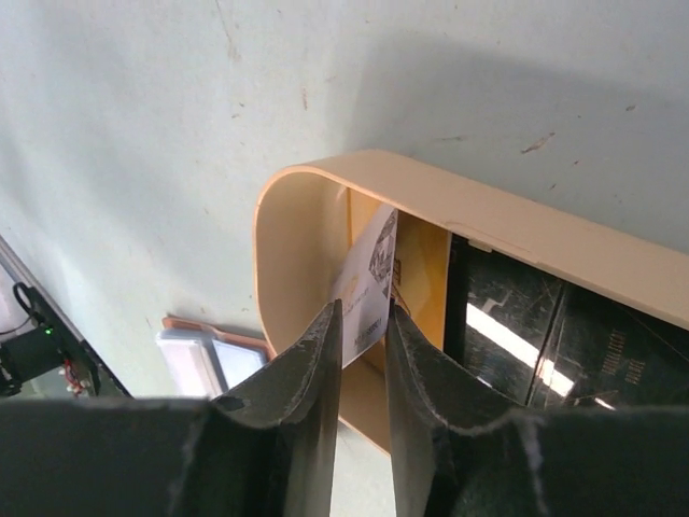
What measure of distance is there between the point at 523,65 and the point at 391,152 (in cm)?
5.4

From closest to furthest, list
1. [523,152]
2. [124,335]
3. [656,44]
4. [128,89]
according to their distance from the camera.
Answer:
[656,44] < [523,152] < [128,89] < [124,335]

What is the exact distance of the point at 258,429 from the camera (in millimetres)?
41

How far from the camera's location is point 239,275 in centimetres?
28.9

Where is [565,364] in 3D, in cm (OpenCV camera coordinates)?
(6.7, 3.2, 13.7)

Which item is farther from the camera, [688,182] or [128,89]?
[128,89]

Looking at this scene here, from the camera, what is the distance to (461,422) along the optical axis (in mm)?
64

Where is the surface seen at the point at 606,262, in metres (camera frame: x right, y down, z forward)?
(0.064, 0.001, 0.109)

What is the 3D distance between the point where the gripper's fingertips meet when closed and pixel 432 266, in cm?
3.0

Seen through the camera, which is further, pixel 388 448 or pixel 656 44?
pixel 388 448

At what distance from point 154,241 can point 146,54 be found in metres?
0.138

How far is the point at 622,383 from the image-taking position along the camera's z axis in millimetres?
127

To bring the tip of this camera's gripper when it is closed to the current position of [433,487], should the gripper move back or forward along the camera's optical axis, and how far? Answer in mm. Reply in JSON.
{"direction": "back", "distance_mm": 96}

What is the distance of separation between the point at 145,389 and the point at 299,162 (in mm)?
394

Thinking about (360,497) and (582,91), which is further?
(360,497)

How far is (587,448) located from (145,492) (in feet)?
0.096

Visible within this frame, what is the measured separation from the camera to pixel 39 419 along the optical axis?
1.31 inches

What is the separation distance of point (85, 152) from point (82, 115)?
0.033 meters

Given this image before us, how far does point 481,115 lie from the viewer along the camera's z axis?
150mm

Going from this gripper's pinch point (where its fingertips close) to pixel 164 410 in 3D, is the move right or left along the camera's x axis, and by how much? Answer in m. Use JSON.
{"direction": "left", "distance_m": 0.019}

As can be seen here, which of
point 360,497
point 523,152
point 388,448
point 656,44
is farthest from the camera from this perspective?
point 360,497

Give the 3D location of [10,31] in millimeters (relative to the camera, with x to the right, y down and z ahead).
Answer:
(-287, -195, 411)

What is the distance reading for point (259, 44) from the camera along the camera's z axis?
20.8cm

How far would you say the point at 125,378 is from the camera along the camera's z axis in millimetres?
547

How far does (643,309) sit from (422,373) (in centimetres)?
5.0

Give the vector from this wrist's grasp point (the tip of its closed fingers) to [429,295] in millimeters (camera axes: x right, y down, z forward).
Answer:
(24, -4, 15)

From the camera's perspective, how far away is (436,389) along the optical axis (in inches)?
3.20
